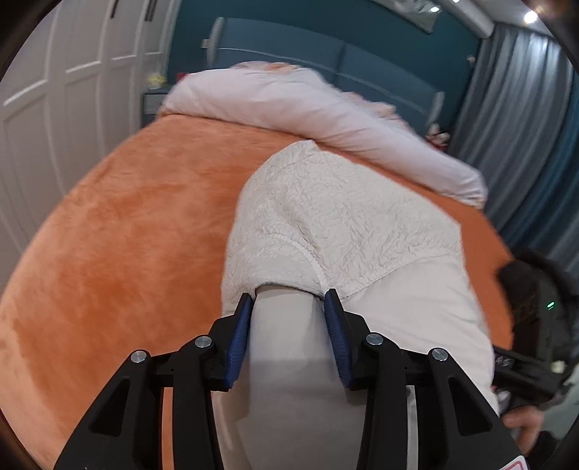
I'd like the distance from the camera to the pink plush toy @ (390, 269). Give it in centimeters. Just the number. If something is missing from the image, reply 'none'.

none

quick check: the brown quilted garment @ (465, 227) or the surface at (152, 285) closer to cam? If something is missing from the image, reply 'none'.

none

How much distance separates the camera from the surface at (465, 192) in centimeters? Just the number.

92.0

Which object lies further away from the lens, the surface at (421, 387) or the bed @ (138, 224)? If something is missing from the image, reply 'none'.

bed @ (138, 224)

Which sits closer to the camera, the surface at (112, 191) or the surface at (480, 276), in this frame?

surface at (112, 191)

